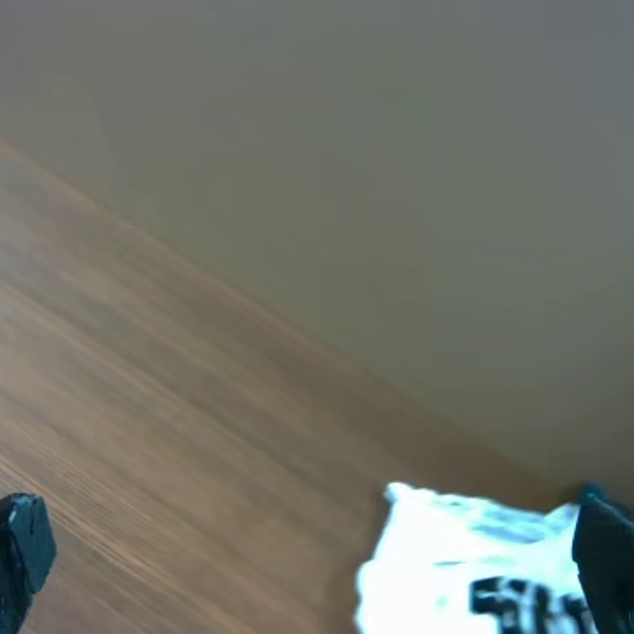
Quick one: in the hand's frame, is the white fabric near (457,543) up or down from the tool line, and how far in centimetres? Answer in a sentence.
It's 27.0 centimetres down.
fingertips to the white fabric near (457,543), forward component along the gripper's pointing direction only in centimetres? Tell me briefly.
The white fabric near (457,543): 25.4 centimetres.
Looking at the image, how far left or right of the fingertips is the white fabric near (457,543) in centimetres? Tell me briefly.
Around 10.8 centimetres to the right.
